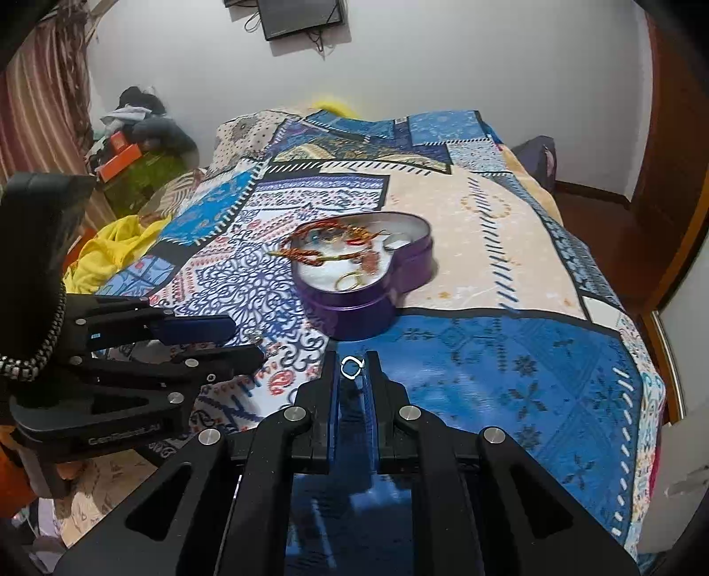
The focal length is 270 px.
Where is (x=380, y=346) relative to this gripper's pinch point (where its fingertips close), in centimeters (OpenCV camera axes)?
(1.8, -0.7, 1.8)

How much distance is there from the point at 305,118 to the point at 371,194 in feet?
1.759

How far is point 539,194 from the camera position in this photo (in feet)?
1.270

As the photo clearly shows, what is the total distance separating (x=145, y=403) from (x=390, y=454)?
0.093 meters

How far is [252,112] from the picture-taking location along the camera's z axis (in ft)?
4.071

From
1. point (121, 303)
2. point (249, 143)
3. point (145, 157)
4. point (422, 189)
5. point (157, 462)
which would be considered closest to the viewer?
point (157, 462)

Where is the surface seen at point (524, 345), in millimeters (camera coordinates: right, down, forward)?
(96, 28, 121)

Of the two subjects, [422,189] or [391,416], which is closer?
[391,416]

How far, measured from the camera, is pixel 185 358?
11.6 centimetres

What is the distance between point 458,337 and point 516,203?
7.70 inches

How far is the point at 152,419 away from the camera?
78 millimetres

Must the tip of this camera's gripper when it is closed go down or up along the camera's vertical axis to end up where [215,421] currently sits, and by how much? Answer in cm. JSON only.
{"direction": "down", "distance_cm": 3.5}

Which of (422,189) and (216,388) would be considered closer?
(216,388)

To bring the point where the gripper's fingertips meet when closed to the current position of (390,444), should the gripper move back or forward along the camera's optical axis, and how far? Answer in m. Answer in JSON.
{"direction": "back", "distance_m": 0.060}

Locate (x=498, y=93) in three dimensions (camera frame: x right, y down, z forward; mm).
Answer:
(777, -1006, 942)

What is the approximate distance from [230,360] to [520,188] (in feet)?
1.688

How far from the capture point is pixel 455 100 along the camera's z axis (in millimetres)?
1040

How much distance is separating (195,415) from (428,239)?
178 mm

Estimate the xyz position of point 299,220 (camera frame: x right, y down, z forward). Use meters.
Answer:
(-0.046, -0.074, 0.273)

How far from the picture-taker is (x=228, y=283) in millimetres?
211

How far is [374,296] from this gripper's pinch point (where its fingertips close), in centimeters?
3.9

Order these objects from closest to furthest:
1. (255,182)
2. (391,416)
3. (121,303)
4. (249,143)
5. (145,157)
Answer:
(391,416) < (121,303) < (255,182) < (249,143) < (145,157)

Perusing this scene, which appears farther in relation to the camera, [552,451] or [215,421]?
[215,421]

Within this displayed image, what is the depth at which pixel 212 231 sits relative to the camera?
282 mm

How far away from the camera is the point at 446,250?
0.200 meters

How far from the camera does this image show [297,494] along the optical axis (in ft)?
0.319

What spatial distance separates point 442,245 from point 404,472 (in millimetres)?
177
